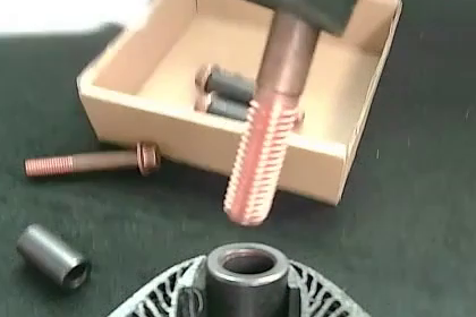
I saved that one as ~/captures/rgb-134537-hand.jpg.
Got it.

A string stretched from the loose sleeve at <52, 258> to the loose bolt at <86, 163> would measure 7.0 centimetres.
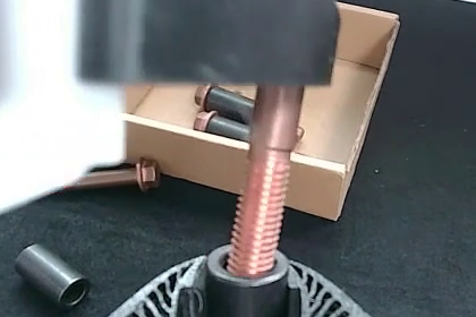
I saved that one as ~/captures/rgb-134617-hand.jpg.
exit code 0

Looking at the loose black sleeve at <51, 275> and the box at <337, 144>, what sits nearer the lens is the loose black sleeve.
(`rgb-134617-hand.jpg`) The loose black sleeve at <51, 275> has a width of 1.8 centimetres.
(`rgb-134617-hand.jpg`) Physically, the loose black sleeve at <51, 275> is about 3.8 centimetres in length.
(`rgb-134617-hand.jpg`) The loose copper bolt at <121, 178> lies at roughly 30.1 centimetres from the camera.
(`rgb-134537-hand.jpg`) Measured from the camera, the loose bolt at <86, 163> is 30.1 centimetres away.
